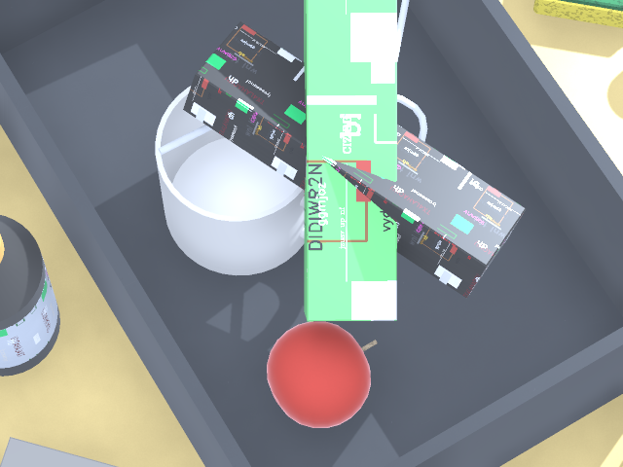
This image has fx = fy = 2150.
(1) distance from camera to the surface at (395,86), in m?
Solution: 1.1m
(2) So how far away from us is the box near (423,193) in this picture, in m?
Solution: 1.1m
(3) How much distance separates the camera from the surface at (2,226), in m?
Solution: 1.2m
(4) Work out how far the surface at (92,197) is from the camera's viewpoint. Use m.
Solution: 1.3m
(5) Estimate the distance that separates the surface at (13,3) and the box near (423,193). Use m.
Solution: 0.3m
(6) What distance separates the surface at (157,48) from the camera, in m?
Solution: 1.3m
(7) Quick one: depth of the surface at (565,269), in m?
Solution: 1.3m
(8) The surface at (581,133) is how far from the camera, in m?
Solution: 1.2m
